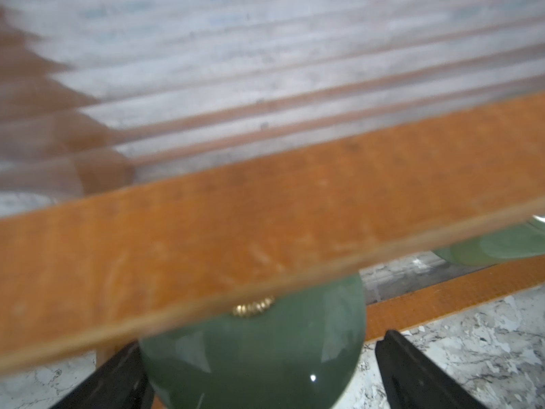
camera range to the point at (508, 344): 175 mm.
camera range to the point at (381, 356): 92 mm.
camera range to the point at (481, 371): 167 mm.
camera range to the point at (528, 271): 169 mm.
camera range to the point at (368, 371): 164 mm.
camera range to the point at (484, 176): 37 mm.
